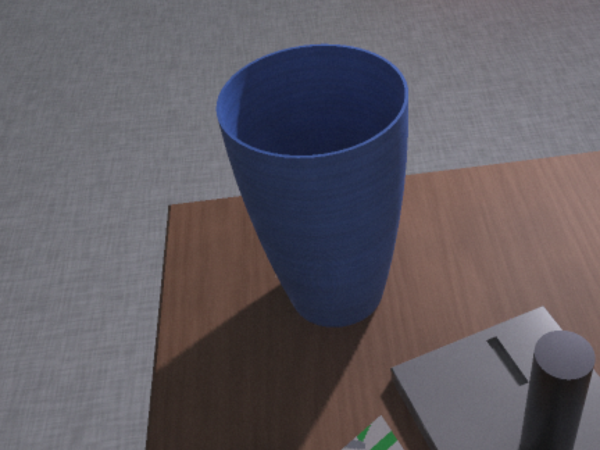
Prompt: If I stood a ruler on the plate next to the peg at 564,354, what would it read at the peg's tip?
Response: around 6cm

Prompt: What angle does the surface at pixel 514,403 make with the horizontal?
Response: around 0 degrees

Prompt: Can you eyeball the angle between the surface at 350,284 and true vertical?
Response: around 9 degrees

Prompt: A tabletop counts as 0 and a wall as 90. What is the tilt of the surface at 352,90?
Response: around 87 degrees

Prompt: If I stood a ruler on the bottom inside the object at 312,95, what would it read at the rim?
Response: around 10cm

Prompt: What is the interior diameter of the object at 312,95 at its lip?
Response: around 7cm

